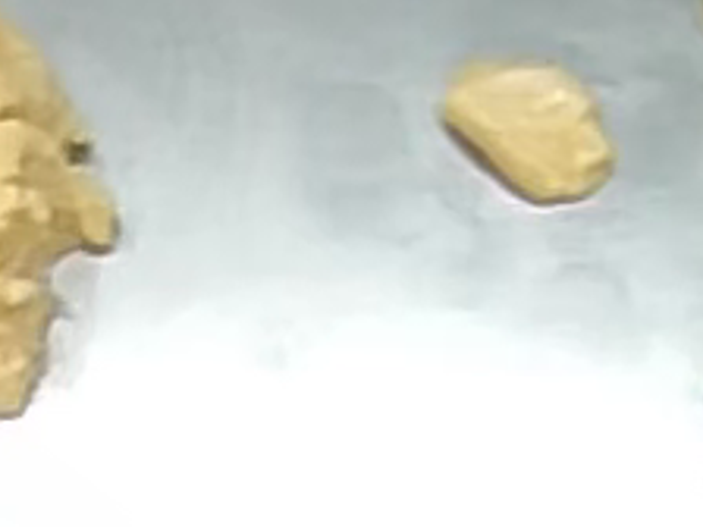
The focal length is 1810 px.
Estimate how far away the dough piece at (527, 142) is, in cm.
54.4
